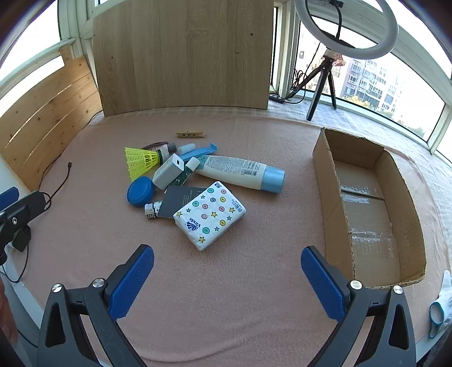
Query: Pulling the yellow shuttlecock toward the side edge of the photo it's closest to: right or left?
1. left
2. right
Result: 1.
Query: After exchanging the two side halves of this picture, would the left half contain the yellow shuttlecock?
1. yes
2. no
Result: 2.
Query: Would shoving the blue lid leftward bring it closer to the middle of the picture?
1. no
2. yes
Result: 1.
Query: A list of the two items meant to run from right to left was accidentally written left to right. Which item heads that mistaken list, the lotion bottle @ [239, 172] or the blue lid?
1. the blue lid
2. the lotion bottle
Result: 1.
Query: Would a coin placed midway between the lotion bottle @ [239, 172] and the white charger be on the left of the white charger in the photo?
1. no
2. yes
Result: 1.
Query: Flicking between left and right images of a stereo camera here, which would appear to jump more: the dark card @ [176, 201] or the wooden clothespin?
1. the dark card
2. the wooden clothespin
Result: 1.
